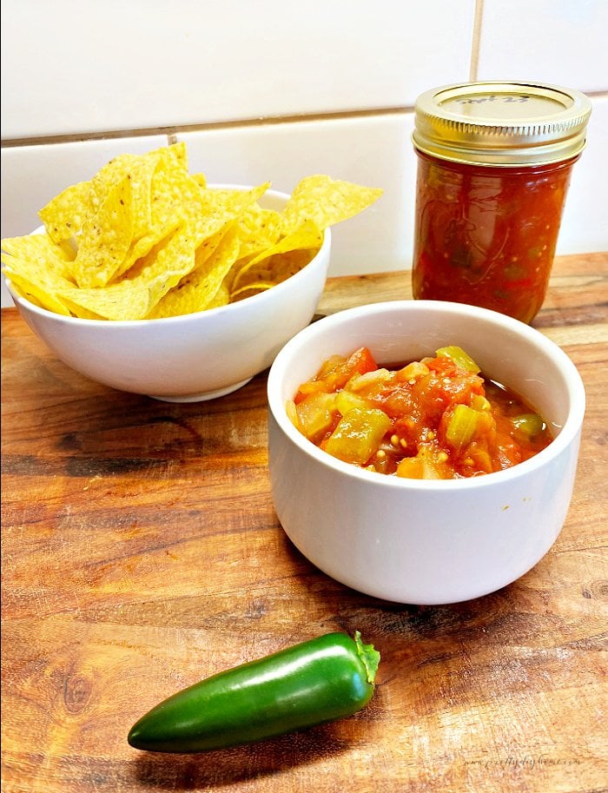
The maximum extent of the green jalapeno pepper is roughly 3 inches.
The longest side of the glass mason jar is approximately 4 inches.
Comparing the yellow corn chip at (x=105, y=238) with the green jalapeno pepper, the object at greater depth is the yellow corn chip.
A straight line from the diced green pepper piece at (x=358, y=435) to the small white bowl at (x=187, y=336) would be 4 inches long.
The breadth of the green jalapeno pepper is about 1 inch.
